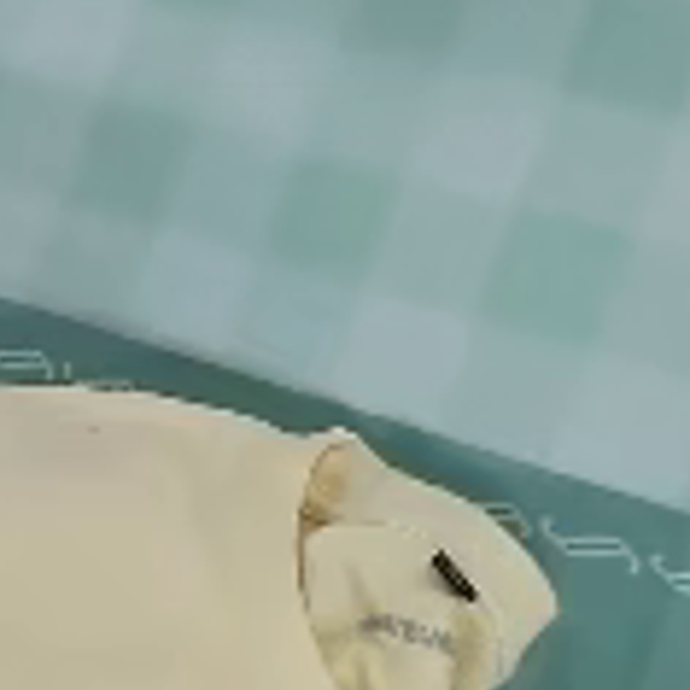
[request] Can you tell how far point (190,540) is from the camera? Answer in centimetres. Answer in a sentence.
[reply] Along the camera's viewing axis, point (190,540) is 39.4 cm out.
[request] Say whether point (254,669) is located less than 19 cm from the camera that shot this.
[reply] No
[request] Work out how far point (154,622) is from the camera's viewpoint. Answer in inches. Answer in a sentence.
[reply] Measured from the camera, point (154,622) is 15.2 in away.
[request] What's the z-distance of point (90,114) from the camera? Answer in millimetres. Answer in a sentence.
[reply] The z-distance from the camera to point (90,114) is 496 mm.
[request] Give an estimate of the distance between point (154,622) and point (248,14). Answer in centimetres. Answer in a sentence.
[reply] The distance of point (154,622) from point (248,14) is about 22.4 cm.
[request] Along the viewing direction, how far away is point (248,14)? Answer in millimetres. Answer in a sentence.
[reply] Looking through the camera, point (248,14) is about 491 mm away.
